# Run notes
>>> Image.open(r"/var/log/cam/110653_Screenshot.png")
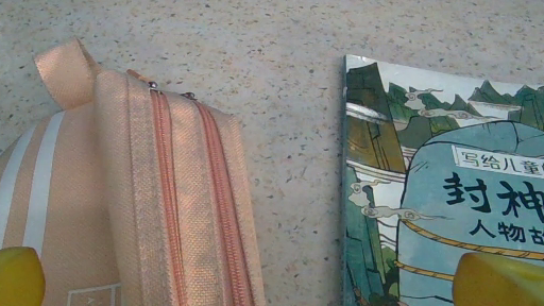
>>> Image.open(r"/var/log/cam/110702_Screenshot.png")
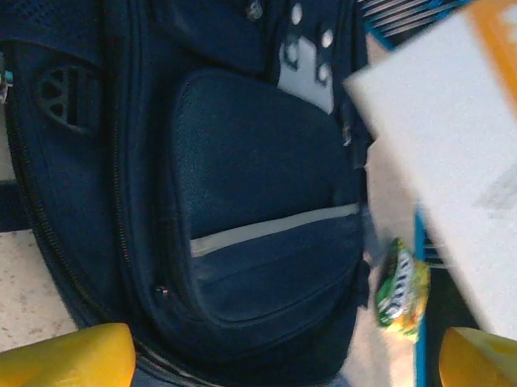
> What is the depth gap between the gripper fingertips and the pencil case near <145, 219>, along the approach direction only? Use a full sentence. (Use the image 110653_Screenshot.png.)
The forward distance from the fingertips along the approach axis to the pencil case near <145, 219> is 1.4 inches.
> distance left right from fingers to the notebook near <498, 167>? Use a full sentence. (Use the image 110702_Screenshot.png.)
With respect to the gripper tips, the lateral displacement of the notebook near <498, 167> is 3.8 inches to the right.
